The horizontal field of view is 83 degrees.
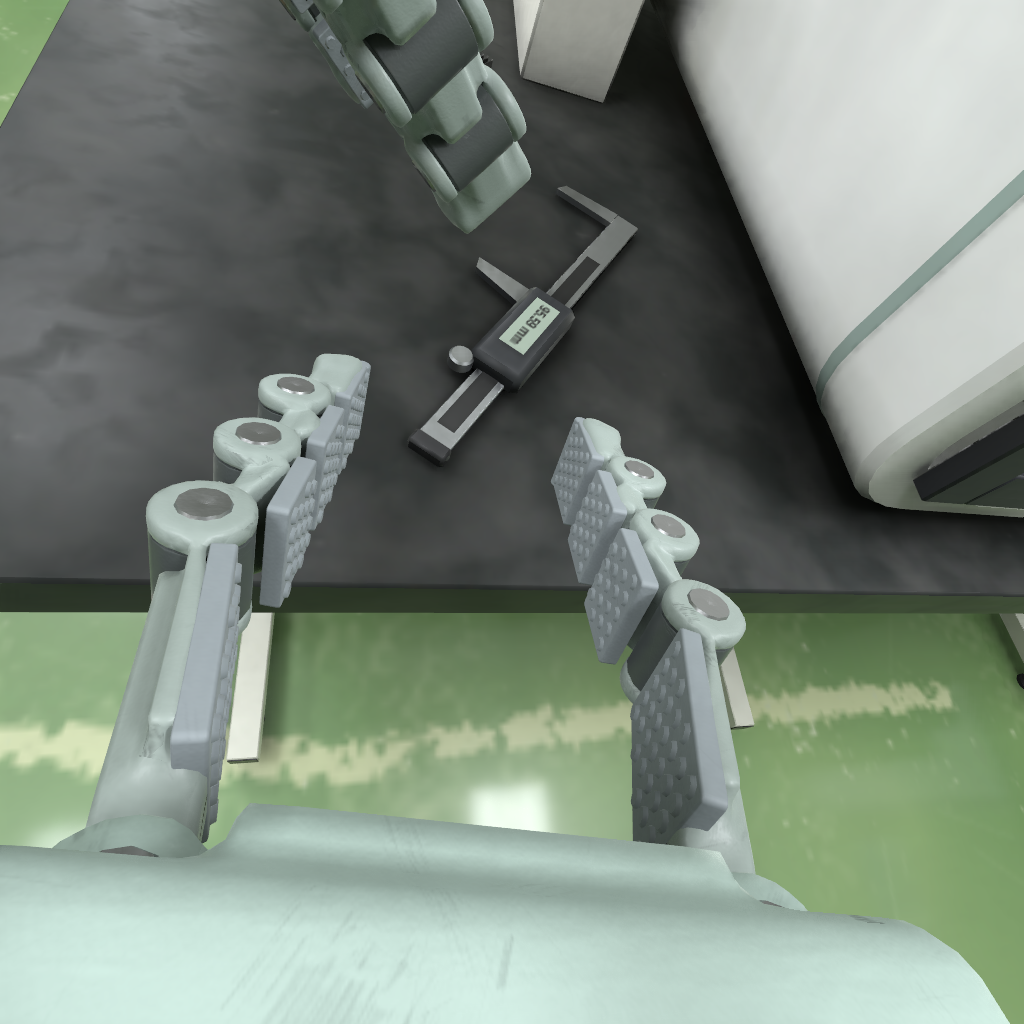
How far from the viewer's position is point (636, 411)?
297mm

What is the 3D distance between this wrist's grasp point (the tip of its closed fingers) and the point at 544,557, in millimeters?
101

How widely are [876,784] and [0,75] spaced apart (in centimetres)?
275.1

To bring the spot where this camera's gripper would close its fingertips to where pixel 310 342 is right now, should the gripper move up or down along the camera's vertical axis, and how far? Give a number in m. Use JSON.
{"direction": "up", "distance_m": 0.062}

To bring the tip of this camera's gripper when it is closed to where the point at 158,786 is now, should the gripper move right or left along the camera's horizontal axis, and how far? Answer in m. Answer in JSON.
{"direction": "left", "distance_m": 0.025}

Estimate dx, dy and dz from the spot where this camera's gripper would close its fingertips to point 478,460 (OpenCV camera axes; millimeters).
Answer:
(-3, -8, 106)

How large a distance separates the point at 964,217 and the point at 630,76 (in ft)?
1.23

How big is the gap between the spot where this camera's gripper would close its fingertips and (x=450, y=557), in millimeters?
87

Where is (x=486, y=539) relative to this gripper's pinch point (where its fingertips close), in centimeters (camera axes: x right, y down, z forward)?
(0.1, 2.6, 8.9)

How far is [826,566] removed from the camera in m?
0.28

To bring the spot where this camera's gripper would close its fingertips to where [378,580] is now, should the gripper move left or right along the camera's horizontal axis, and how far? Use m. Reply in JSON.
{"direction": "left", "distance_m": 0.038}

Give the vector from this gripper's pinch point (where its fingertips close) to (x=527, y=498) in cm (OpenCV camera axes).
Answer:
(1.9, 0.9, 10.4)

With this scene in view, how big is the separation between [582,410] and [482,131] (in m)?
0.17

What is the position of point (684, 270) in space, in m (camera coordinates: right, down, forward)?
(0.110, -0.154, 0.369)

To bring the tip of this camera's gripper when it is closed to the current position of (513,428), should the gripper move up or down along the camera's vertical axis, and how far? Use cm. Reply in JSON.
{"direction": "up", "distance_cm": 2.4}

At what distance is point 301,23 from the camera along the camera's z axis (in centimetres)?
14.8

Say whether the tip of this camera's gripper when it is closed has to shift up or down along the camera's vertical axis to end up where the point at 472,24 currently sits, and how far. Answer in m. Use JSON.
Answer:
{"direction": "up", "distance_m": 0.071}

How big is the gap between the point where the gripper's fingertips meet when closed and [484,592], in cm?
9.5

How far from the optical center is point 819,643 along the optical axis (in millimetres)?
1391

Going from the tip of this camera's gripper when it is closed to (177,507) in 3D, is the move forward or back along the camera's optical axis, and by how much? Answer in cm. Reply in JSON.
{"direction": "back", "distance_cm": 6.5}
